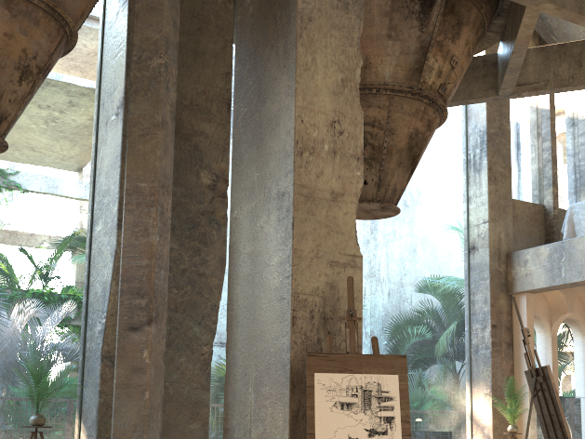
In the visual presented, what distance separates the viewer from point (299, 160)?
6.15m

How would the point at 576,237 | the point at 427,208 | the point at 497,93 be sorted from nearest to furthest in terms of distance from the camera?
1. the point at 497,93
2. the point at 576,237
3. the point at 427,208

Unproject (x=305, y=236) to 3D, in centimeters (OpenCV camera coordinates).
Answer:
(10, 13, 604)

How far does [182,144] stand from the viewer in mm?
9649

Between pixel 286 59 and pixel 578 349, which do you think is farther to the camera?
pixel 578 349

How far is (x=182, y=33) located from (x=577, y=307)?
907 centimetres

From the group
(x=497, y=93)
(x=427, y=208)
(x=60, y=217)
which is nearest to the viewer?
(x=497, y=93)

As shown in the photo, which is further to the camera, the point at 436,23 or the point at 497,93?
the point at 497,93

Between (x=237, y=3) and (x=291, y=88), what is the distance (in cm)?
154

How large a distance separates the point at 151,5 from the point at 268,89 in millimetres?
1632

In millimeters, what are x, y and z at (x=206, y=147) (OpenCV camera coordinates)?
(-1017, -847, 9802)

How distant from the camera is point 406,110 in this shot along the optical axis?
31.9ft

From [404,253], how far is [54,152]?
24535 mm

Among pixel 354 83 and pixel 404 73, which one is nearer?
pixel 354 83

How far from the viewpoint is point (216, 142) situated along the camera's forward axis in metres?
9.88

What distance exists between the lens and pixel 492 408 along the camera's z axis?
1340cm

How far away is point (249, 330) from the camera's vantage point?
6.38 meters

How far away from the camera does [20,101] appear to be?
8.00 metres

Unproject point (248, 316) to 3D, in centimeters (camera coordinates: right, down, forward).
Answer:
(-35, 77, 643)

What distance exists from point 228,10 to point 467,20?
290cm

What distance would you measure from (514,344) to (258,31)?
347 inches

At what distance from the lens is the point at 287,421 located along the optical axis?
568cm

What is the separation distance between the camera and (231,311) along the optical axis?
22.1ft
